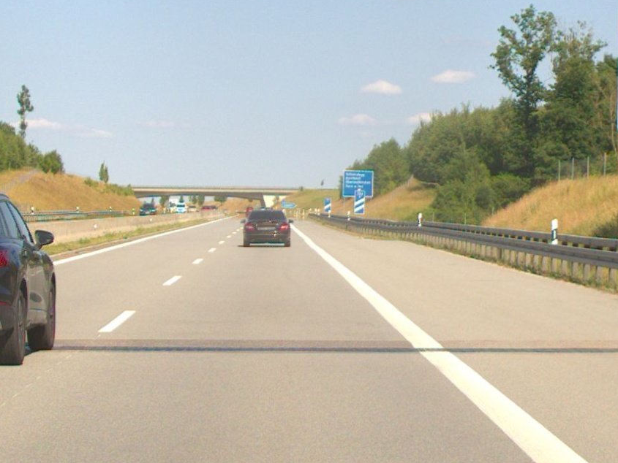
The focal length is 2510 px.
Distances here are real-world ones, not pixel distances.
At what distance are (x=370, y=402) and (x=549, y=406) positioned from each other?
1.39 metres

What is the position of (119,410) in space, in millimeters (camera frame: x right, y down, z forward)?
(-1380, 1292, 18219)

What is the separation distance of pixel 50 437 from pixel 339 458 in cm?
220

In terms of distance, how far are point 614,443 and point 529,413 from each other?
89.4 inches

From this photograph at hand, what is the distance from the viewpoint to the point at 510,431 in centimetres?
1666

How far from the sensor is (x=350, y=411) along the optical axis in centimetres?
1830

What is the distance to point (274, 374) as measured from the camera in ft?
72.2

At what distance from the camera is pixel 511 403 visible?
749 inches

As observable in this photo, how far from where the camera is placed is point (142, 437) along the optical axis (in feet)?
52.5

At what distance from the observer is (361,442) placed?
623 inches

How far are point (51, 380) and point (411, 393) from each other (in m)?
3.14

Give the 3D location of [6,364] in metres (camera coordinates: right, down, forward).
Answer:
(-2.50, 1.09, 20.70)

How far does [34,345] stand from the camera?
76.7 ft

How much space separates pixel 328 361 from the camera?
23705 mm

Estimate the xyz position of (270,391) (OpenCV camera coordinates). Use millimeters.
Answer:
(-304, 1279, 20068)

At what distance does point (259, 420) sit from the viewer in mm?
17557

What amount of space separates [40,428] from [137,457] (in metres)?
1.86
